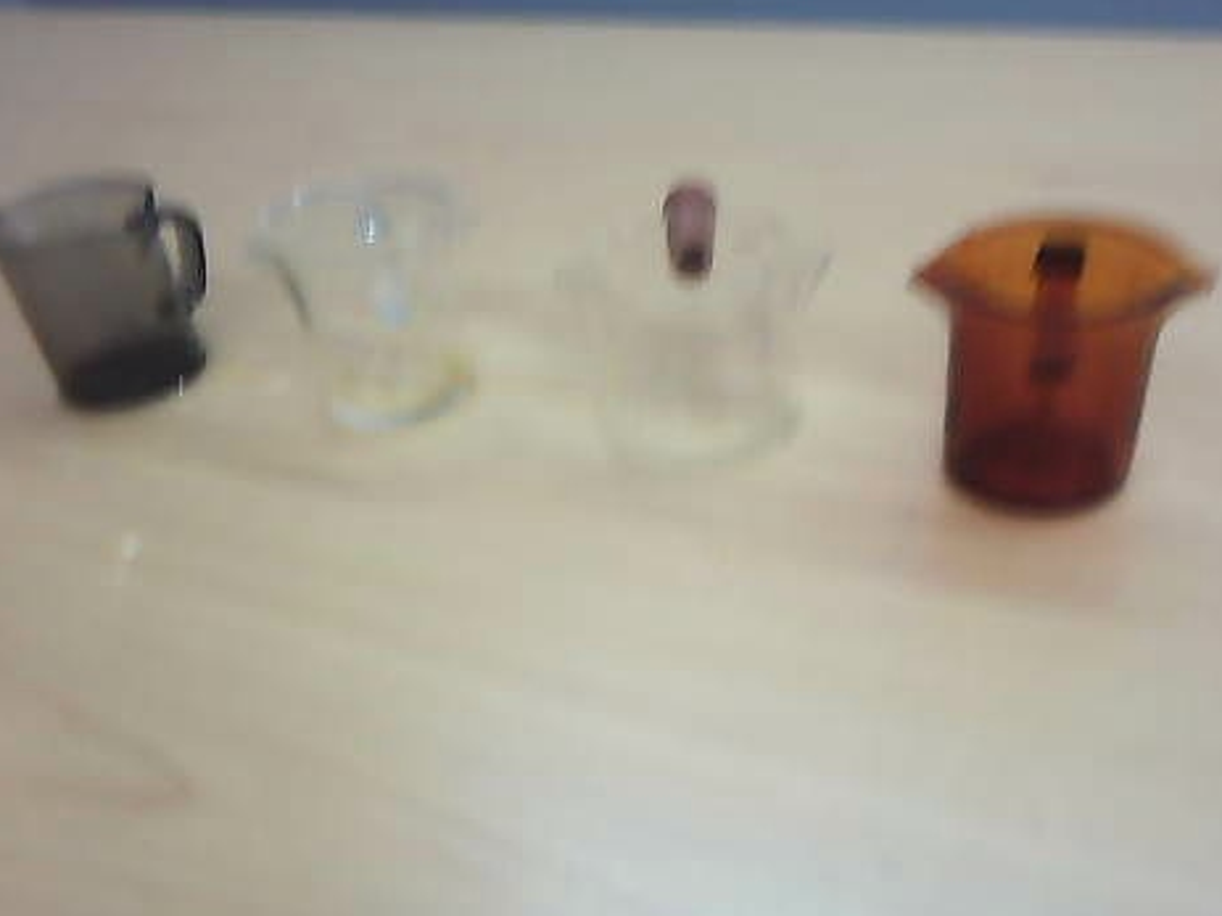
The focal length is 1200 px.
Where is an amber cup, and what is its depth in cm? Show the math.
Position in the image: (1062, 299)
Opposite edges: (1063, 217), (1063, 508)
Span in pixels = 508 - 217 = 291 px
Actual span ~ 7.7 cm
Distance from the camera = focal length * actual span / span in pixels = 1200 * 7.7 / 291 = 31.8 cm
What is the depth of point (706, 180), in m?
0.52
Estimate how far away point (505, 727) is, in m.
0.28
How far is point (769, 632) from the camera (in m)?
0.30
